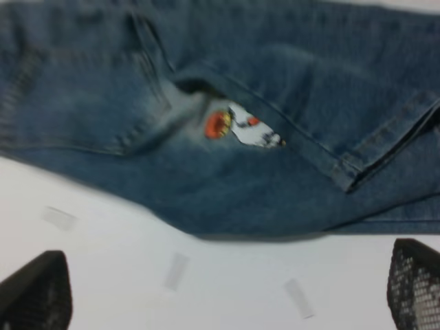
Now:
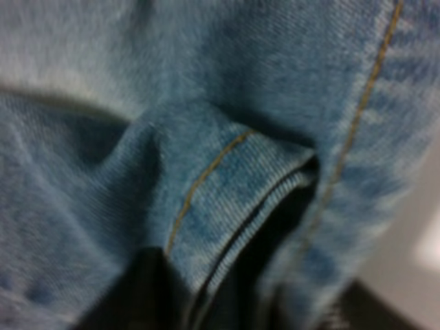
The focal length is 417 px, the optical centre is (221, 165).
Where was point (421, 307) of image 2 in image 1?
out of view
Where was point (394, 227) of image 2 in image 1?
out of view
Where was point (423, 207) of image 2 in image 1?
out of view
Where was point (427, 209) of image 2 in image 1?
out of view
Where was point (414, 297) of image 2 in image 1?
out of view
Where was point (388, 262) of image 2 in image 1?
out of view
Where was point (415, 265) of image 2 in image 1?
out of view
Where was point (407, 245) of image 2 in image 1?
out of view
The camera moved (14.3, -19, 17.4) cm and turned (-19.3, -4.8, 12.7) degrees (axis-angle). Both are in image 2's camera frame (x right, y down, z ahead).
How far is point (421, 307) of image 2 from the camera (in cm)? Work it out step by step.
Same point in image 1: out of view, so can't triangulate
Depth by eye: about 12.0 cm
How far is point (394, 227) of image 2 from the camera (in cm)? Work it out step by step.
Same point in image 1: out of view, so can't triangulate
Depth by eye: about 11.8 cm
